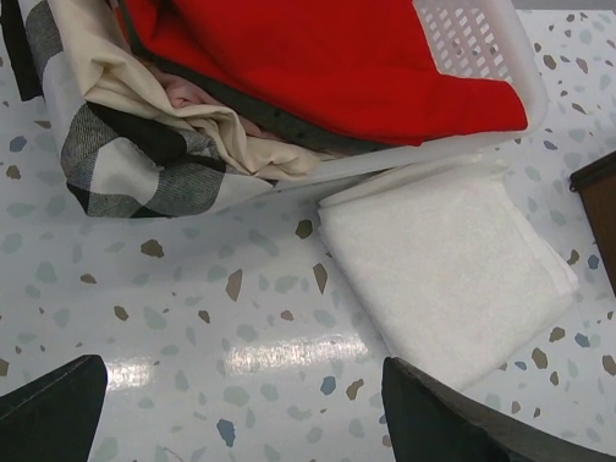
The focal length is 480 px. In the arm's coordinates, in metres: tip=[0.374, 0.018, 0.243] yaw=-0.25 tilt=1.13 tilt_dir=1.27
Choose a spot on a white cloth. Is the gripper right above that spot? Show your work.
White cloth: at (457, 280)
Spot straight below the gripper: (215, 401)
Error right in the picture ≈ 0.195 m
Error up in the picture ≈ 0.097 m
Picture right, in the arm's axes = (cos(yaw), sin(yaw)) = (cos(-0.25), sin(-0.25)) = (0.969, -0.247)
Picture up, in the arm's axes = (-sin(yaw), cos(yaw)) = (0.247, 0.969)
Move = error right * picture right + error up * picture up = 0.195 * (0.969, -0.247) + 0.097 * (0.247, 0.969) = (0.213, 0.046) m
New position = tip + move = (0.374, 0.018) + (0.213, 0.046) = (0.587, 0.064) m
Distance to move = sqrt(0.213^2 + 0.046^2) = 0.218 m
Lined up (within 0.02 m)? 0.218 >= 0.02, so no
